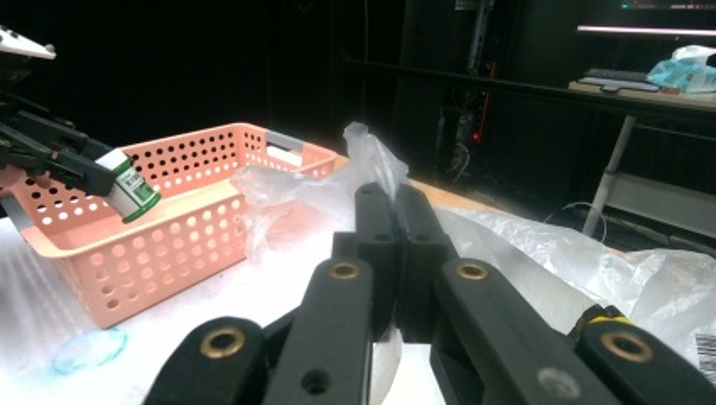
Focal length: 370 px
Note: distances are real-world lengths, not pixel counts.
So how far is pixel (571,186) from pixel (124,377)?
177cm.

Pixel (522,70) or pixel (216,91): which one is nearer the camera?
Pixel (216,91).

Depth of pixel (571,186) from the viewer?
162cm.

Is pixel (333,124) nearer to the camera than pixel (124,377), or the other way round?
Pixel (124,377).

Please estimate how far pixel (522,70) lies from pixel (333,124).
104cm.

